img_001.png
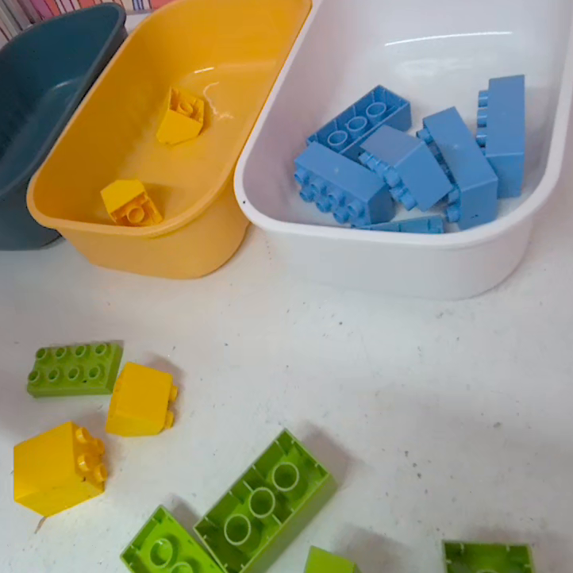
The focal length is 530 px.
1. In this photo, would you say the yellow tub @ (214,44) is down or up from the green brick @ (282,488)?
up
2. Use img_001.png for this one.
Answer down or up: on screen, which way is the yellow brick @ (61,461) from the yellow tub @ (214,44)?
down
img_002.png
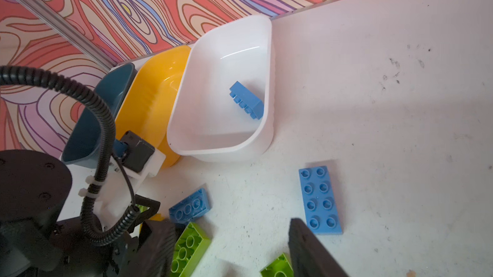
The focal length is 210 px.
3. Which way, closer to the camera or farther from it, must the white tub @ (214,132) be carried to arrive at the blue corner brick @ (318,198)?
closer
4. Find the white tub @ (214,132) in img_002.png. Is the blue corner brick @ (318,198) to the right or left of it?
right
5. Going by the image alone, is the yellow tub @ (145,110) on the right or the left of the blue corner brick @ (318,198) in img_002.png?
left
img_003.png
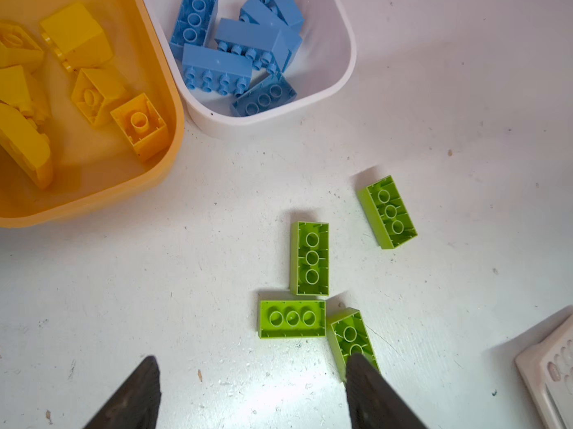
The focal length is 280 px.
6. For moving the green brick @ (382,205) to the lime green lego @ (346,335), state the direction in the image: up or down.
down
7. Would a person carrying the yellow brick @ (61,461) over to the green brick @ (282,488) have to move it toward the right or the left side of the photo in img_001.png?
right
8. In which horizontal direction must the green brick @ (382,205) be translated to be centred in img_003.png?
left
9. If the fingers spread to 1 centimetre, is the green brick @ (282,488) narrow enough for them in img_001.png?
no
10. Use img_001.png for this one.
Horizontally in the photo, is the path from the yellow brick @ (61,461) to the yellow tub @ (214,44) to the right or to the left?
right
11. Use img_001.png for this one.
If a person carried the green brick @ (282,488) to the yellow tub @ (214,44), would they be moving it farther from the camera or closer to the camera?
farther
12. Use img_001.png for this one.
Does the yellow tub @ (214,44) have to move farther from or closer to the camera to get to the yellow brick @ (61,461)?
closer
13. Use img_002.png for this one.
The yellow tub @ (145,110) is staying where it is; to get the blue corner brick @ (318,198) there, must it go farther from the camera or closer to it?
farther
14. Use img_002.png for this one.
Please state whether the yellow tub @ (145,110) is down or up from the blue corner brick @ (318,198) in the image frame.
up
